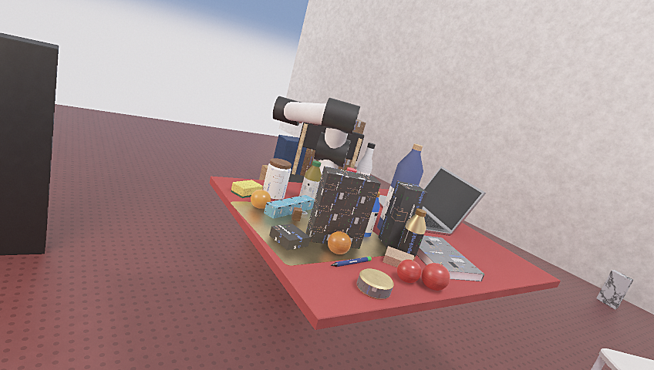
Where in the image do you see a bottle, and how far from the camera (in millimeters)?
(311, 180), 1351 millimeters

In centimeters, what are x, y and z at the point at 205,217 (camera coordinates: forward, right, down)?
(276.9, -85.8, 23.2)

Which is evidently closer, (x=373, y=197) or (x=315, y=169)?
(x=373, y=197)

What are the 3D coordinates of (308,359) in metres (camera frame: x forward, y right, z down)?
(1.724, -0.083, 0.769)

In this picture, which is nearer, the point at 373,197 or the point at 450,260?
the point at 373,197

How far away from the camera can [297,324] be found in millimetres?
1928

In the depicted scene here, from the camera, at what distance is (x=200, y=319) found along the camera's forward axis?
70.16 inches

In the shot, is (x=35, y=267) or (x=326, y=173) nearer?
(x=326, y=173)

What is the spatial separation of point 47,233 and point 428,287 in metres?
2.054

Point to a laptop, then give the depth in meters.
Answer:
(446,202), 1.579 meters

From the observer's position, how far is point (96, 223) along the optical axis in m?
2.321

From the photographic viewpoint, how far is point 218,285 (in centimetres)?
206.0

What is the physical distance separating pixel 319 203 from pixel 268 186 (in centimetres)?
31.7

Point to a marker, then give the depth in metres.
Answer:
(352,261), 1.037 metres

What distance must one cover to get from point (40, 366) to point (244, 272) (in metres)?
1.038

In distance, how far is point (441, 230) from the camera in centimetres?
146.9

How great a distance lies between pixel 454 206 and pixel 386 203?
363 mm

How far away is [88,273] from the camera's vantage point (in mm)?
1878

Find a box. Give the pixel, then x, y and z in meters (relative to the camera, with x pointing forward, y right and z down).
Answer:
[396,257], at (1.102, 0.194, 0.203)

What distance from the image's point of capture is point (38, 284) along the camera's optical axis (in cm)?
172.3

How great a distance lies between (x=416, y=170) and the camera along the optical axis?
1260 mm
